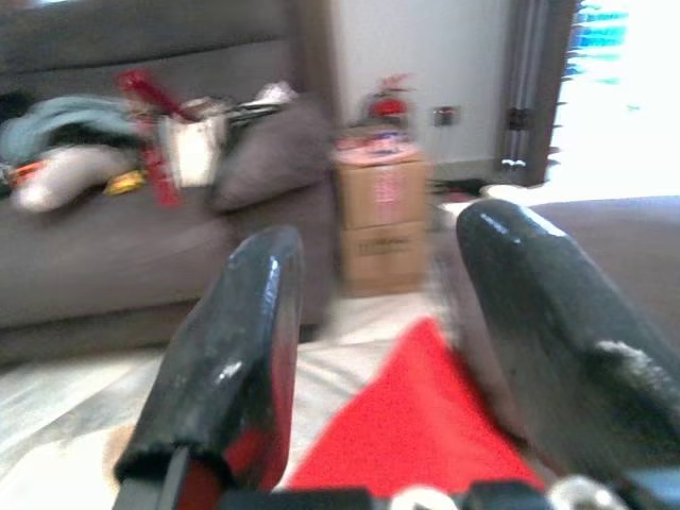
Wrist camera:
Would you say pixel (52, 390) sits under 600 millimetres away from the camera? No.
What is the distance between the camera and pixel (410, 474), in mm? About 419 millimetres.
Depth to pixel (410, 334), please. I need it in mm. About 560 millimetres.
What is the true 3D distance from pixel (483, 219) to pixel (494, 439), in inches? About 16.2 inches.
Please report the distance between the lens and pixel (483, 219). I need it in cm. About 8.8 centimetres.
